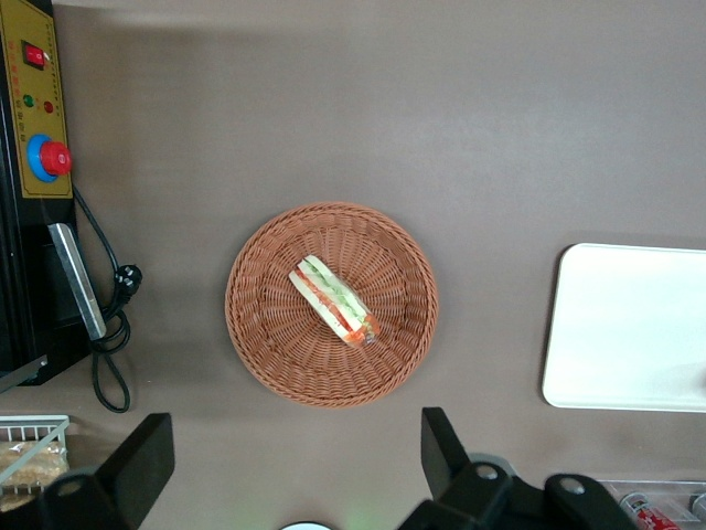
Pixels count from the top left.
Of the point at (628,403) and the point at (134,27), the shallower in depth is the point at (134,27).
The distance separating the counter at (441,109) and the point at (149,361) is roughly 57 cm.
Between the point at (134,27) and the point at (628,403), the distance is 93 cm.
